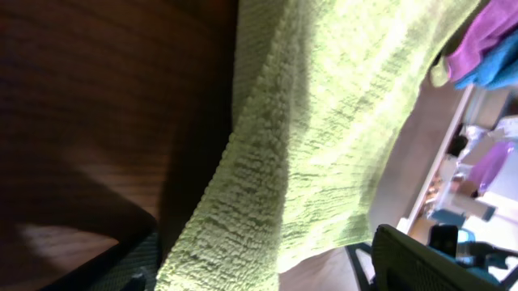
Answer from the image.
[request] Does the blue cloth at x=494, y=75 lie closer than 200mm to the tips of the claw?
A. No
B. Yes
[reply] A.
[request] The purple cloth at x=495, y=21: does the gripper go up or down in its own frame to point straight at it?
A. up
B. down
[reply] A.
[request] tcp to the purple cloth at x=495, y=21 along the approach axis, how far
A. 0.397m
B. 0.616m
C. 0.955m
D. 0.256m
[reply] D.
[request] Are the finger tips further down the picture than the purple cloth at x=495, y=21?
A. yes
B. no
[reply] A.
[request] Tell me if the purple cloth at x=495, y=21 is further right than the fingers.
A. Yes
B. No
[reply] A.
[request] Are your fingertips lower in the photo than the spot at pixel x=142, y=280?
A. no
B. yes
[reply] A.
